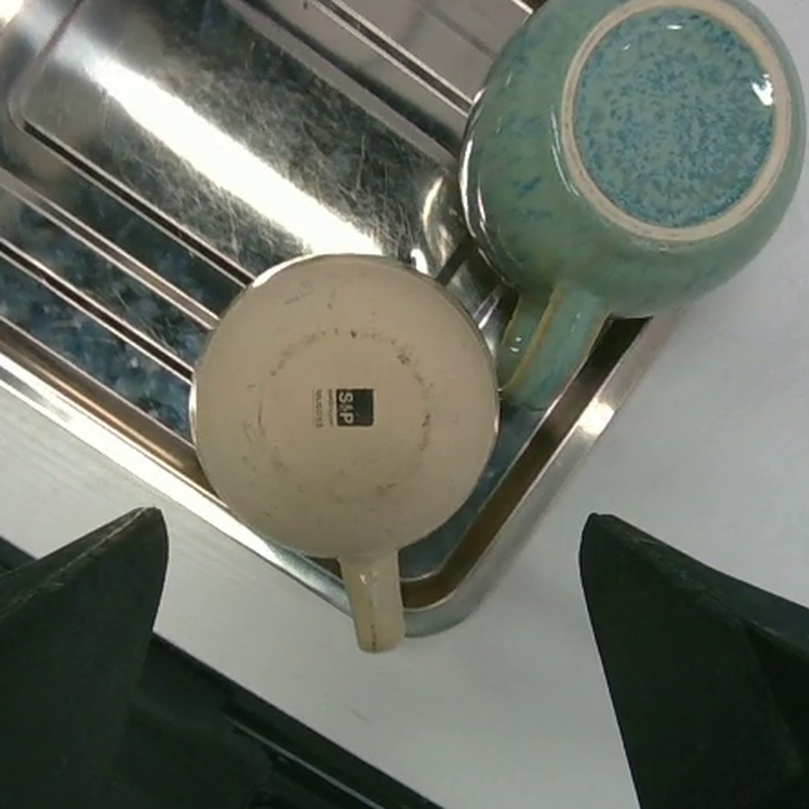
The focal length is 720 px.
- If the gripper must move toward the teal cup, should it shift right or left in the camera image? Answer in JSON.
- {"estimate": "right"}
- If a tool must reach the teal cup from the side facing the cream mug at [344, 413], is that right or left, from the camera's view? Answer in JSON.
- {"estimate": "left"}
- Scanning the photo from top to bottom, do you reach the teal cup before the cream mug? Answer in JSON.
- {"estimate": "yes"}
